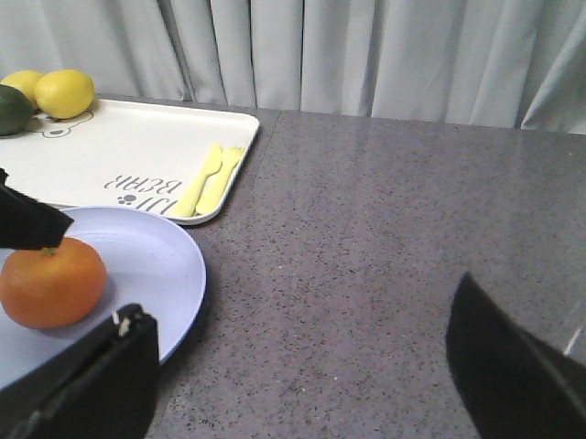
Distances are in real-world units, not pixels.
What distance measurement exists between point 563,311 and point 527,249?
0.081 meters

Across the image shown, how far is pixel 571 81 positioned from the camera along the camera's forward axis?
0.651 meters

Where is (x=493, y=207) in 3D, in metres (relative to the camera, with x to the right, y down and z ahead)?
(0.231, -0.002, 0.516)

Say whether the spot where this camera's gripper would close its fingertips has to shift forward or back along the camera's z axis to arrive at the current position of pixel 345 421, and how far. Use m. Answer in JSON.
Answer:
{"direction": "forward", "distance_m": 0.190}

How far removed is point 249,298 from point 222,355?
60 mm

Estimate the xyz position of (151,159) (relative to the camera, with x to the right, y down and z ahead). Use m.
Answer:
(-0.176, -0.063, 0.576)

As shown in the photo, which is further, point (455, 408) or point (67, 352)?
point (455, 408)

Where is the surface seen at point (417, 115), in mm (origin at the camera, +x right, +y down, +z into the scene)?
(198, -144, 700)

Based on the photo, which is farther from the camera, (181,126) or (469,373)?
(181,126)

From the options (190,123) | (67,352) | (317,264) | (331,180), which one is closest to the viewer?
(67,352)

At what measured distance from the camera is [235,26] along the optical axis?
0.655 m

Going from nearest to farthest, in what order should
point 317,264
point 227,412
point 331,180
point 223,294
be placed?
point 227,412 < point 223,294 < point 317,264 < point 331,180

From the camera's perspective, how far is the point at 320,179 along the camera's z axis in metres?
0.554

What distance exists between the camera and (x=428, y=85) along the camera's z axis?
67.0 centimetres

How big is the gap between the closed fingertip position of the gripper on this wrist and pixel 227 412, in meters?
0.225

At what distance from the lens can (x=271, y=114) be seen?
0.703 metres

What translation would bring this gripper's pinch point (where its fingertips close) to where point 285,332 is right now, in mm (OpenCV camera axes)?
(-7, 68, 247)

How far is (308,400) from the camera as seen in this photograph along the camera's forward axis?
12.52 inches

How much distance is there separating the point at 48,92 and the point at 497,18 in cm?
61.0

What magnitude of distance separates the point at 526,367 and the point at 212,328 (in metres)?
0.312

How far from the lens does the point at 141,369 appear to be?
106 millimetres

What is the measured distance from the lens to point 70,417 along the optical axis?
0.077 m

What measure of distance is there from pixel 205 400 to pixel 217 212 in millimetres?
206

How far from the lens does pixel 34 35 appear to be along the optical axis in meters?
0.714

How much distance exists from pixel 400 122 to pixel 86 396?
26.20 inches

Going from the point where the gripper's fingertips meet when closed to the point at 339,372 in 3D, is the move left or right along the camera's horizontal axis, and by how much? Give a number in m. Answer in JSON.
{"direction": "right", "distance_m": 0.033}
